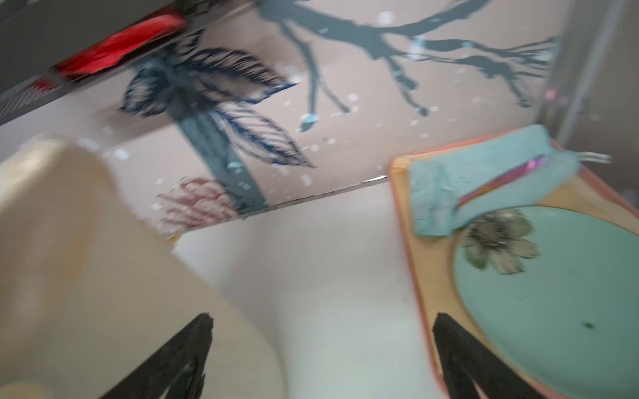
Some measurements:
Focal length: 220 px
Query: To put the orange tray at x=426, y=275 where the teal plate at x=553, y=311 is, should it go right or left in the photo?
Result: right
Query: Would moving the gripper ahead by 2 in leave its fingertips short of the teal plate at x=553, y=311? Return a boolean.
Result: true
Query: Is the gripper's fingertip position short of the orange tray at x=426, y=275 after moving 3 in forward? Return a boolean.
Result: true
